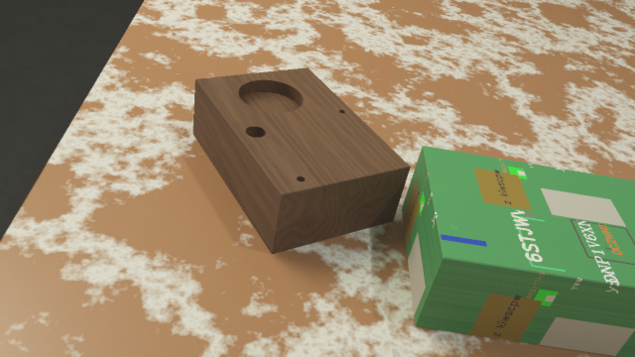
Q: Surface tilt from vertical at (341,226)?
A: 0 deg
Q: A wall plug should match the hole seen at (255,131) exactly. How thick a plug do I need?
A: 0.015 meters
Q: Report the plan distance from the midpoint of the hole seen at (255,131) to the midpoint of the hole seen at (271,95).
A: 0.058 meters
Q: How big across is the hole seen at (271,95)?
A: 0.053 meters
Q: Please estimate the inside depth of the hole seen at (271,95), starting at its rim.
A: 0.012 meters
